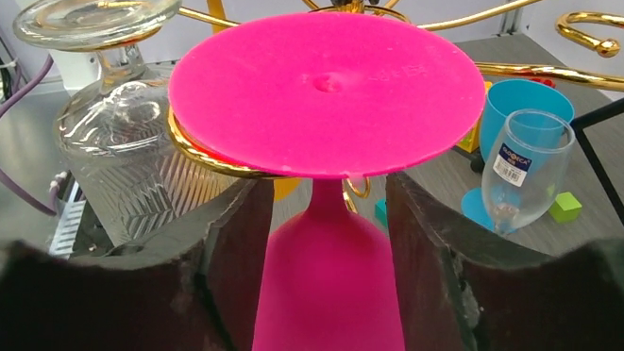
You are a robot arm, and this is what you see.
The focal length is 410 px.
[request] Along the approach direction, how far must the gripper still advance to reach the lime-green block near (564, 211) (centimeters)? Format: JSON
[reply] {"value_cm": 14.7}
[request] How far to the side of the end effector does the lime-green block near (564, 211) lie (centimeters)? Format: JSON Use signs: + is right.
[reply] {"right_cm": 27.4}
